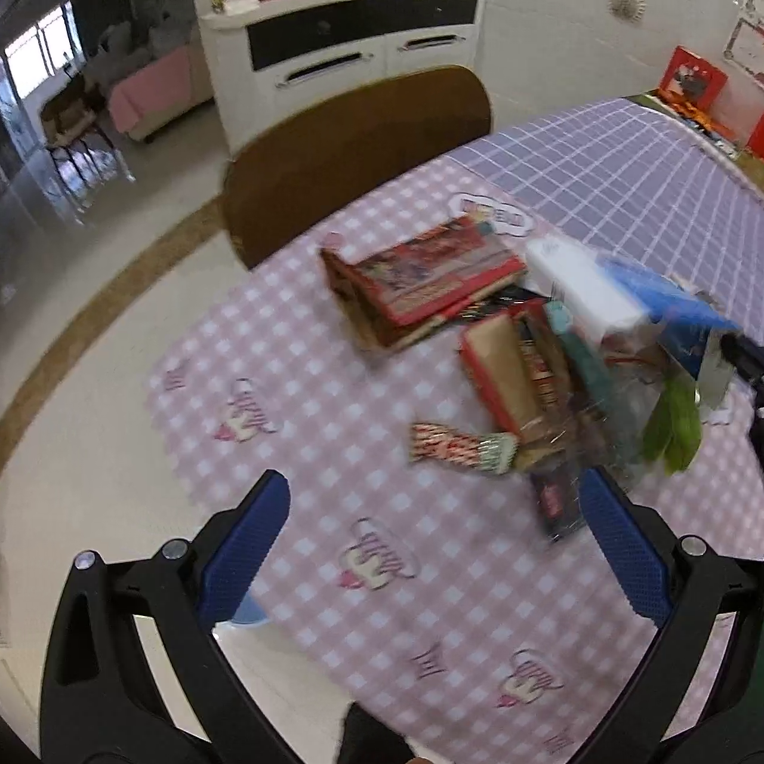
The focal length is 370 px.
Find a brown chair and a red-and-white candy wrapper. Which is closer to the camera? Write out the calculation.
Brown chair: pixel (355, 156), depth ≈ 38.2 cm
Red-and-white candy wrapper: pixel (456, 448), depth ≈ 25.7 cm
Depths: 25.7 < 38.2
Closer to the camera: red-and-white candy wrapper
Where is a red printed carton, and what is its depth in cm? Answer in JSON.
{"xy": [433, 281], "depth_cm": 30.7}
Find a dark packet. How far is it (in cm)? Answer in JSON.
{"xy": [558, 508], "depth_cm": 22.6}
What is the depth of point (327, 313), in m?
0.300
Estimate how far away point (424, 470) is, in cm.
25.7
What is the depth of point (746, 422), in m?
0.298
